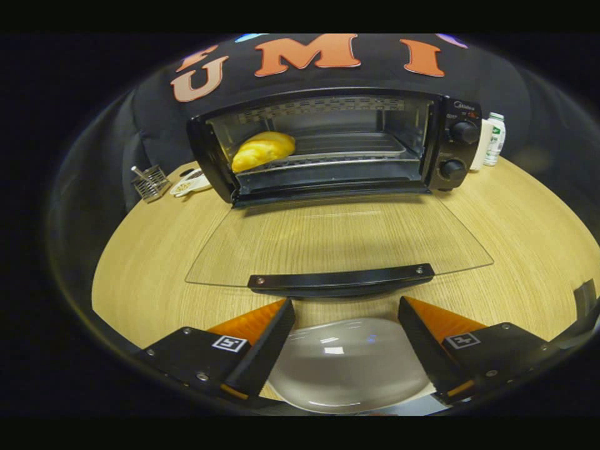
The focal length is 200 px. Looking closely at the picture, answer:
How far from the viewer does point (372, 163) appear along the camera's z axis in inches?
10.33

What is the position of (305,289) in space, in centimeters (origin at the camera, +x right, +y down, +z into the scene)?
(0.3, 5.9, 15.8)

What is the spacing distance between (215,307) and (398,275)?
0.213 meters

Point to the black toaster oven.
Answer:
(340, 144)

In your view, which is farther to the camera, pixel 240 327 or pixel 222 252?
pixel 222 252

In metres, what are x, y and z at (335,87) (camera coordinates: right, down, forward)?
(0.028, -0.177, 0.177)

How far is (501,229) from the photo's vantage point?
20.2 centimetres

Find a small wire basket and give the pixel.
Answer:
(150, 182)

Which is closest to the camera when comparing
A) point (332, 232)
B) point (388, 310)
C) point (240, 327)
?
point (240, 327)

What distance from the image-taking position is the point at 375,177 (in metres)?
0.274

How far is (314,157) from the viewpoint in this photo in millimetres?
279

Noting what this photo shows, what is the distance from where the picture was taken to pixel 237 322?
0.376ft

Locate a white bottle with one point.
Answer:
(493, 139)

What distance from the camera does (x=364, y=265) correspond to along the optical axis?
0.728 feet

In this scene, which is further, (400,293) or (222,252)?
(222,252)

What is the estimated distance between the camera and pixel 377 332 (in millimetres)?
143

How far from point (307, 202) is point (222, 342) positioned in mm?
272

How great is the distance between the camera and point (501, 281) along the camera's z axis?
0.490 feet

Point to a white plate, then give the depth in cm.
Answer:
[346, 369], 12.2 cm

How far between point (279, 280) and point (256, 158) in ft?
0.572
